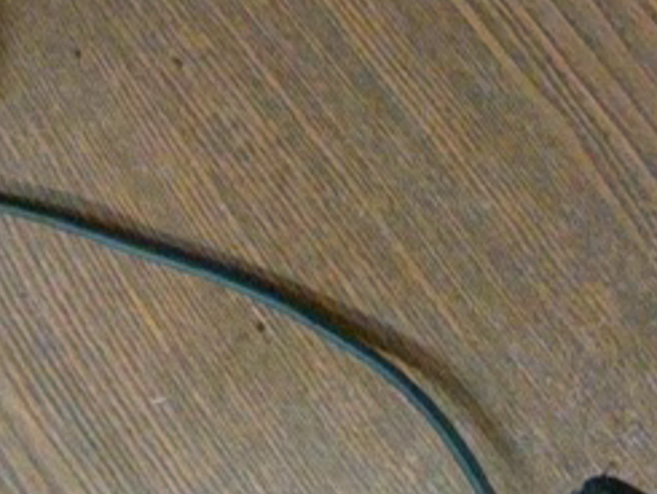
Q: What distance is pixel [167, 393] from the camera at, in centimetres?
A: 21.5
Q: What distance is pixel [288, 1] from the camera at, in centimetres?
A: 20.9
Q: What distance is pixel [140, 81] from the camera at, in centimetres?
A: 21.0
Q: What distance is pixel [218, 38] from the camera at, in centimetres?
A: 20.9
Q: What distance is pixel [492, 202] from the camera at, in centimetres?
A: 21.3
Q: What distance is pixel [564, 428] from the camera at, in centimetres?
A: 21.7
